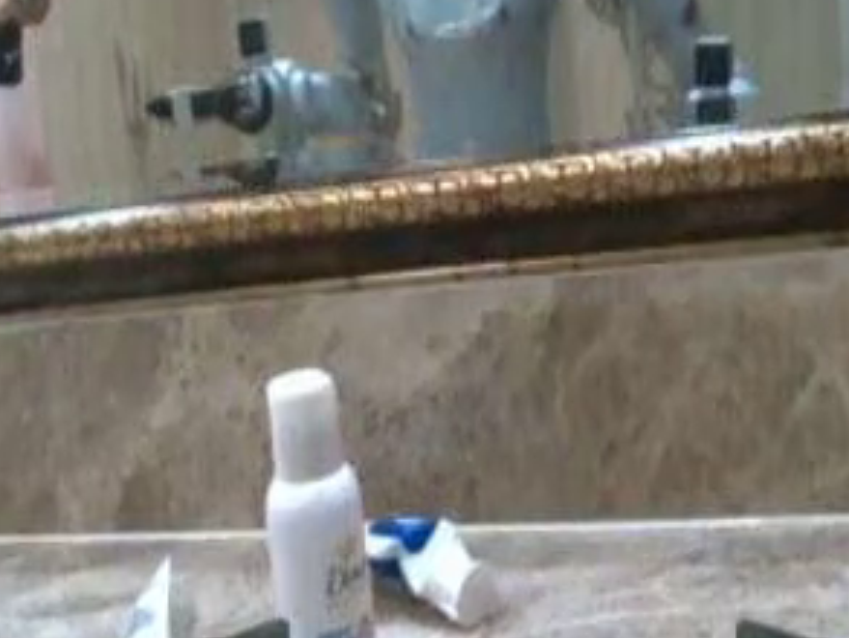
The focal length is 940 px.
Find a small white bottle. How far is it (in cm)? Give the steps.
Pixel: (314, 523)
Edge pixels: (272, 568), (365, 557)
Apparent size = √((365 - 272)² + (568 - 557)²) = 94 px
Physical size ≈ 3.5 cm
Depth = focal length · physical size / apparent size = 940 · 3.5 / 94 = 35.0 cm
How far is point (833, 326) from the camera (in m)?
0.540
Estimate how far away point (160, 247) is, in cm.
63.4
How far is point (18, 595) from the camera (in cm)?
61.6
